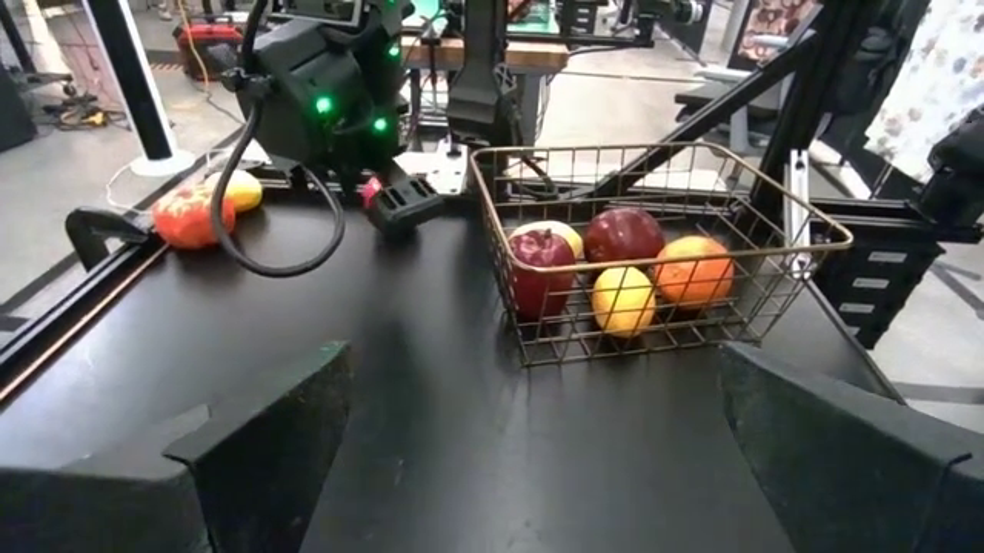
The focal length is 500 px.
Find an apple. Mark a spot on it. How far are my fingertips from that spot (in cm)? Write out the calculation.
Where the fingertips would meet: pixel (541, 368), depth ~ 11.0 cm
Apple: pixel (623, 237), depth ~ 49.0 cm
Forward = object depth - fingertip depth = 49.0 - 11.0 = 38.0 cm
Right of the fingertips ~ 11.6 cm
Down from the fingertips ~ -6.2 cm
Straight-line distance = sqrt(forward**2 + right**2 + down**2) = sqrt(38.0**2 + 11.6**2 + (-6.2)**2) = 40.2 cm
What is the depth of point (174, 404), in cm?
38.5
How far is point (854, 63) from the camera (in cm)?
176.4
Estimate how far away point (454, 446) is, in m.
0.365
